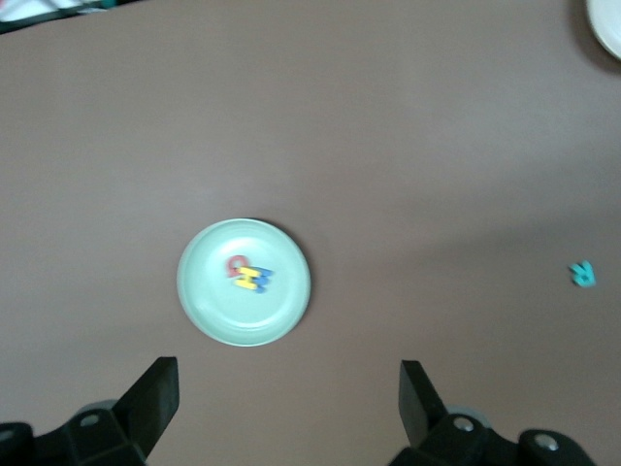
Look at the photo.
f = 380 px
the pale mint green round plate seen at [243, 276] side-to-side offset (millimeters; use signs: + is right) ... -100
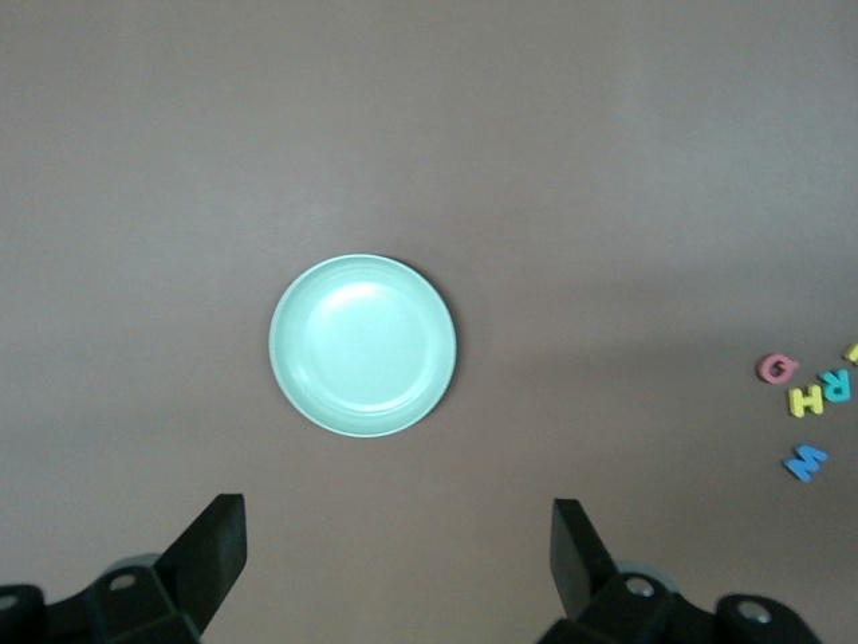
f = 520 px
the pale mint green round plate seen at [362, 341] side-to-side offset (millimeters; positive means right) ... -68
